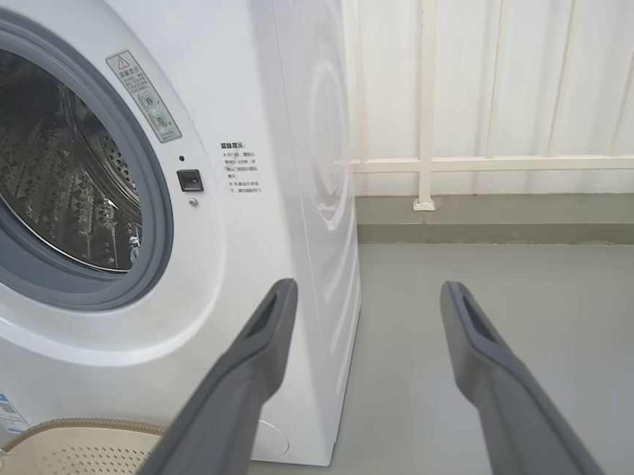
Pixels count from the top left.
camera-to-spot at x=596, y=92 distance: 86.7 cm
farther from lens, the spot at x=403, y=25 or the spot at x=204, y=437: The spot at x=403, y=25
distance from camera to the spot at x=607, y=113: 88.3 cm
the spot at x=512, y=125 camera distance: 95.2 cm
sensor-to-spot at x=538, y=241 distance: 95.5 cm
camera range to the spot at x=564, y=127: 92.6 cm
